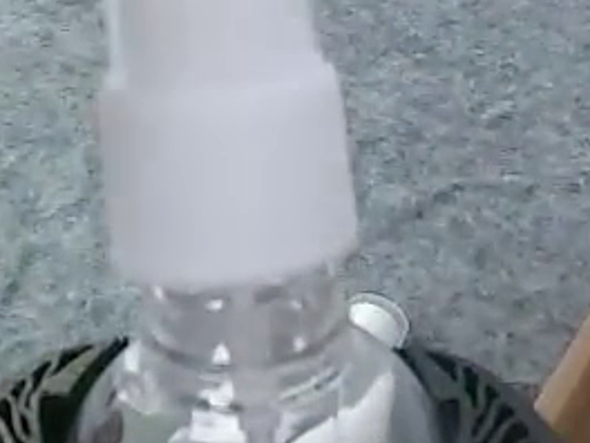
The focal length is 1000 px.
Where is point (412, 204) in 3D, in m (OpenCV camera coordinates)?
(0.043, -0.006, 0.367)

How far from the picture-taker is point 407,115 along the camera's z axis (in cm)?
39.5

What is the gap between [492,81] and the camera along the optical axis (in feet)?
1.353

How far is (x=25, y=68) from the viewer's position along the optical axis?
379 mm

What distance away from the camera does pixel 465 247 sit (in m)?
0.357

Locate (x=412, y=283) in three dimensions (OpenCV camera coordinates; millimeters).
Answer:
(40, 21, 346)

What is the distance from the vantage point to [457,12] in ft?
1.436

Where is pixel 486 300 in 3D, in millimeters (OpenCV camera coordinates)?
(64, 27, 342)

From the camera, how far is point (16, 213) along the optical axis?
33.8cm

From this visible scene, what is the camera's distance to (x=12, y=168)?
0.348m

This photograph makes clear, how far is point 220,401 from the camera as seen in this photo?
102 millimetres

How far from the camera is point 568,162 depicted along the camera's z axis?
38.7cm
